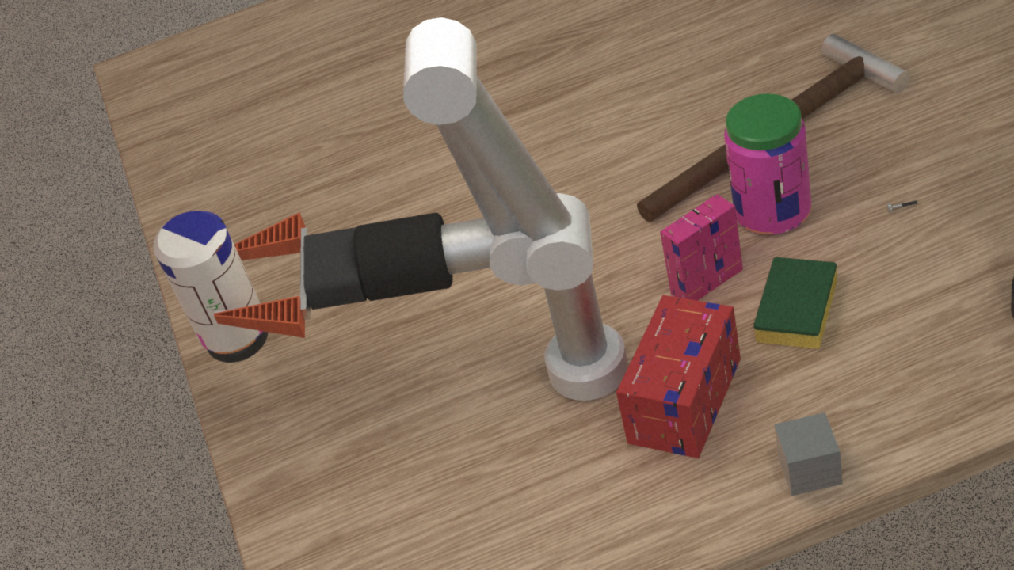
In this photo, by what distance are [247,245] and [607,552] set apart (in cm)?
44.0

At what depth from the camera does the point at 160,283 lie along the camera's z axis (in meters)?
1.77

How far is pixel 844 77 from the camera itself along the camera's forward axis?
175.9 cm

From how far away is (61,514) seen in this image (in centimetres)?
266.6

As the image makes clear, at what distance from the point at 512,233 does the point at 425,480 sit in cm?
26.1

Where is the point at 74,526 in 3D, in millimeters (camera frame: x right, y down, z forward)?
(-722, 404, 2640)

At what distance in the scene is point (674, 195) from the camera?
1.68 meters

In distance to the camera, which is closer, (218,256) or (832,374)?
(218,256)

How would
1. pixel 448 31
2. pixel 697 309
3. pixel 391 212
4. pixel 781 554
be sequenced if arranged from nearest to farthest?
1. pixel 448 31
2. pixel 781 554
3. pixel 697 309
4. pixel 391 212

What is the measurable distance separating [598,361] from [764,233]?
0.816 feet

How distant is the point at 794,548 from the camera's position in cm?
138.4

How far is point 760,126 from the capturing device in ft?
5.12

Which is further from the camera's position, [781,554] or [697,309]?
[697,309]

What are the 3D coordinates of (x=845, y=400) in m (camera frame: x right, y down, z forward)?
(0.313, 0.107, 1.463)

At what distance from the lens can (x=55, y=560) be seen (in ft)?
8.52

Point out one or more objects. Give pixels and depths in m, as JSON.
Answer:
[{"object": "jar", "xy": [768, 164], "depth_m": 1.562}, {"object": "sponge", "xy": [795, 302], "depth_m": 1.528}]

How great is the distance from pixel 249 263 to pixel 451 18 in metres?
0.47

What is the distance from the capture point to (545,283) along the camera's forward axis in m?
1.42
